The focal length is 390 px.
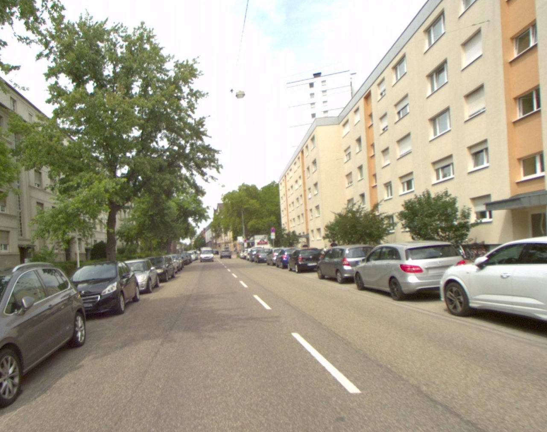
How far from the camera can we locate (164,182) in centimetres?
2905

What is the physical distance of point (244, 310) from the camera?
10268mm

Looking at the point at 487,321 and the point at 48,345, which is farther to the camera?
the point at 487,321

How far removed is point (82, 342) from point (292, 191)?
208 ft

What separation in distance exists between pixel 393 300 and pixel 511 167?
12.0m

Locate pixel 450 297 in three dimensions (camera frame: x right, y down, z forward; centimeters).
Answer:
(353, 172, 865)

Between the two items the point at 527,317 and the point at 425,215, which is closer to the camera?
the point at 527,317

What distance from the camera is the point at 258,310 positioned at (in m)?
10.3

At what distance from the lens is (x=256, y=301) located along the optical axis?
39.8 ft

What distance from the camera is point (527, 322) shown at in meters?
6.87

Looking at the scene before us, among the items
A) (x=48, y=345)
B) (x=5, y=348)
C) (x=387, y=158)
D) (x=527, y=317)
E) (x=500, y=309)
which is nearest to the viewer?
(x=5, y=348)

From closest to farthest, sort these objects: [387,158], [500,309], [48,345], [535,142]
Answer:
[48,345], [500,309], [535,142], [387,158]

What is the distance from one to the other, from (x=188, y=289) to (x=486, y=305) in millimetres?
11101

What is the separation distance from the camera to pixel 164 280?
19439 mm

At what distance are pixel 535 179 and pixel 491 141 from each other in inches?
126

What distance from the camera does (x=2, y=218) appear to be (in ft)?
86.3

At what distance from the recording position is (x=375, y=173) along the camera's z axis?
3830 centimetres

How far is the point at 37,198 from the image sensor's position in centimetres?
3279

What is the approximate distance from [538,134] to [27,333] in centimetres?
2099

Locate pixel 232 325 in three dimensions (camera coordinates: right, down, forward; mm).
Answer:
(-979, 2410, 8372)

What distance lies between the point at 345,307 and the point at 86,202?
626 inches

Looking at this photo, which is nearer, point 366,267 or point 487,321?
point 487,321

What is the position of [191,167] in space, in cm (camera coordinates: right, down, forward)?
(-675, -378, 3045)
